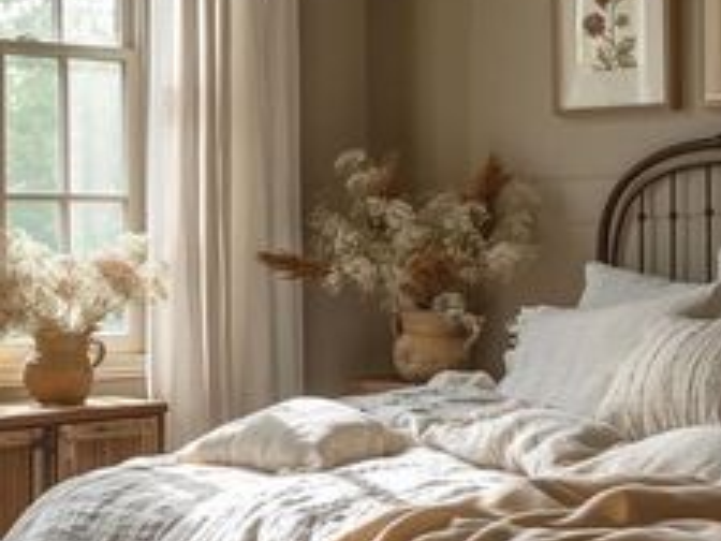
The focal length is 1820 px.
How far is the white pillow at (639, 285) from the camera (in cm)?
502.7
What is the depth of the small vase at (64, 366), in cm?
505.5
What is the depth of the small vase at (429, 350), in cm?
555.5
